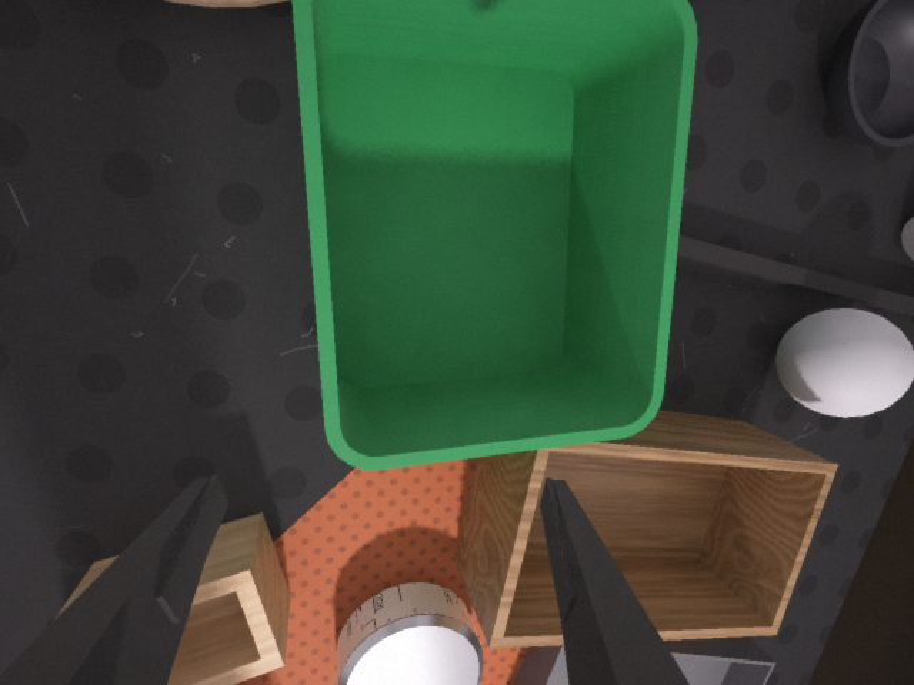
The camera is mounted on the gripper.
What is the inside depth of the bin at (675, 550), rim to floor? 62 millimeters
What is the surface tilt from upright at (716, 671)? 90°
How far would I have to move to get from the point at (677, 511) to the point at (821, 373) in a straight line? 127 millimeters
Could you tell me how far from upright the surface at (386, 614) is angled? 0°
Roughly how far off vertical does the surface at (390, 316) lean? 90°
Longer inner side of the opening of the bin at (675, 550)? 177 millimeters
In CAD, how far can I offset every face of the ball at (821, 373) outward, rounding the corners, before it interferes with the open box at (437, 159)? 140 millimeters
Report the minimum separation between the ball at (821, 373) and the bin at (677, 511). 26 millimeters
